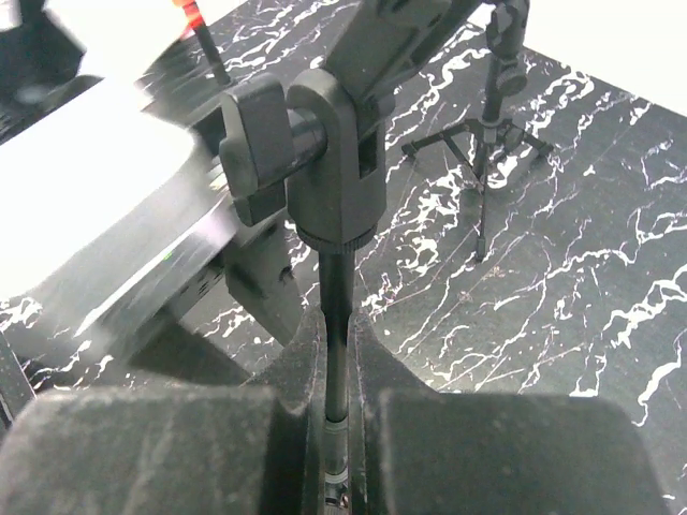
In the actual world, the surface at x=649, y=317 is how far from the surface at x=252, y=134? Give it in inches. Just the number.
16.5
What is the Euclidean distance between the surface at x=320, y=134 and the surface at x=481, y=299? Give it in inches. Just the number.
13.8
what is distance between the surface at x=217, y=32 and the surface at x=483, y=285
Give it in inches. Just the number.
22.6
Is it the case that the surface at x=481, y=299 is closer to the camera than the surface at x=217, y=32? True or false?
true
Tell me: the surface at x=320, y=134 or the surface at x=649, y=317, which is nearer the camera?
surface at x=320, y=134
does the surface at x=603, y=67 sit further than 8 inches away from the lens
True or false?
true
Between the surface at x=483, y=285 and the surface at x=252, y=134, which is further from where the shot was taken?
surface at x=483, y=285
